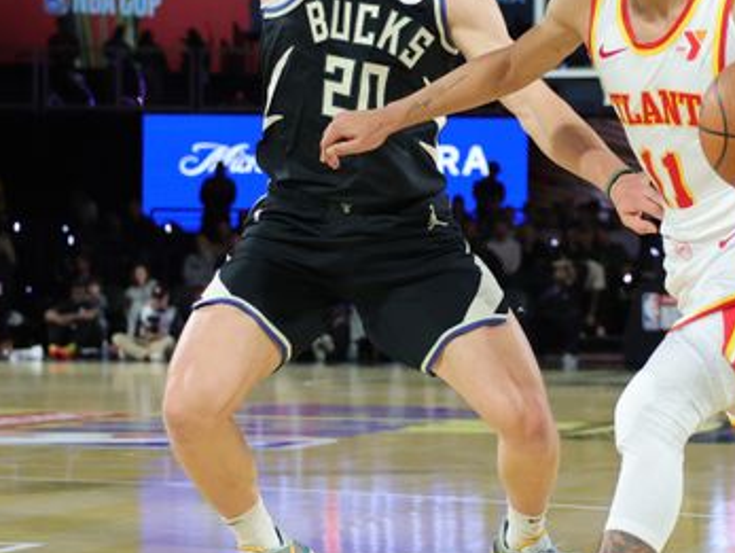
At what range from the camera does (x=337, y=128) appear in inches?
183

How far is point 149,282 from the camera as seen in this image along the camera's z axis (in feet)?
76.7

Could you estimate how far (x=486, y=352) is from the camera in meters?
5.05

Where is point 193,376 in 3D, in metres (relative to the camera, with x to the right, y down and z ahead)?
(-0.42, 0.24, 5.04)

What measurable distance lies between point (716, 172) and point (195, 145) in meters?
25.8

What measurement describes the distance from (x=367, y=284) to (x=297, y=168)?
0.35 metres

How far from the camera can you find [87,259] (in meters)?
25.1

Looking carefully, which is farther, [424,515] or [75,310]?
[75,310]

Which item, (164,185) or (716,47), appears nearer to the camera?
(716,47)

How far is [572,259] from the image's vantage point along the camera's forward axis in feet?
76.5

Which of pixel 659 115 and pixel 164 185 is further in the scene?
pixel 164 185

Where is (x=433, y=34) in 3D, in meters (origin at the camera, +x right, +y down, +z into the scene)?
(0.17, -0.62, 5.24)

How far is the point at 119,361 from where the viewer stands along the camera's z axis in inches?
892

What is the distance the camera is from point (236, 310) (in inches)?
201

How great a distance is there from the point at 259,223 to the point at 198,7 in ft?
94.6

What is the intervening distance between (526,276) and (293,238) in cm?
1808

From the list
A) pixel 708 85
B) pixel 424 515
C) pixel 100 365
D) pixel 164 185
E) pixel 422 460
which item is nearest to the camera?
pixel 708 85

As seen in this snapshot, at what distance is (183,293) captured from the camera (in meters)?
23.8

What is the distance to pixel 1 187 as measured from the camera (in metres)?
30.2

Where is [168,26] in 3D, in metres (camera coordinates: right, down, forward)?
(-3.25, -4.08, 33.45)

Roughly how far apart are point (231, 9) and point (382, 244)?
29.0 meters

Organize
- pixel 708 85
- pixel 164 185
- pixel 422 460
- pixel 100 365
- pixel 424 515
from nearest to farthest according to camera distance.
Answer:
pixel 708 85 < pixel 424 515 < pixel 422 460 < pixel 100 365 < pixel 164 185

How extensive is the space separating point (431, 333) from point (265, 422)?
781 cm
